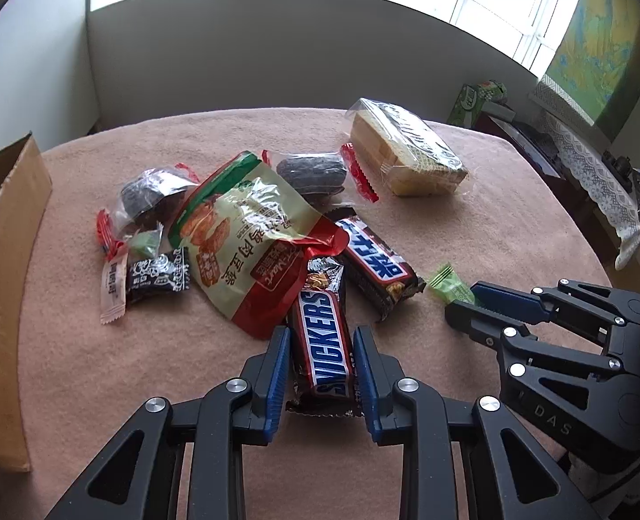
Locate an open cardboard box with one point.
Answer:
(3, 257)

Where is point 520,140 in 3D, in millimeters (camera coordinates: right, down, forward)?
(661, -397, 659)

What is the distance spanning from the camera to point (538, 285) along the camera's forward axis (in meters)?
0.184

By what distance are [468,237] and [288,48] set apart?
0.627m

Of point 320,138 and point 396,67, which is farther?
point 396,67

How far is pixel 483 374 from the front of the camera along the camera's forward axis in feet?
0.438

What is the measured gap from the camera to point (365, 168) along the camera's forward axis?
230mm

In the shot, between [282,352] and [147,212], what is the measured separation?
4.72 inches

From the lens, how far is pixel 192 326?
12.5cm

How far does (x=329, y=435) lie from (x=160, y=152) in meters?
0.249

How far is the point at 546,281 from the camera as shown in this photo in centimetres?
18.9

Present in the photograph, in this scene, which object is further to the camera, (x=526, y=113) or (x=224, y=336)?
(x=526, y=113)

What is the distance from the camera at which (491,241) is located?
0.208m

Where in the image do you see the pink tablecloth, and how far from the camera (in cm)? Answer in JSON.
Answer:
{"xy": [496, 217], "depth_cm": 23.1}

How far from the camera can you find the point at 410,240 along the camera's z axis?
188mm

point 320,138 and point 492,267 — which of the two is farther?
point 320,138

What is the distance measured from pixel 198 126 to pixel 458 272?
270 mm

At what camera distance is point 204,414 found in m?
0.061

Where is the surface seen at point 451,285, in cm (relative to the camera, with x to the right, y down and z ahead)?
(8.2, 1.6, 15.6)
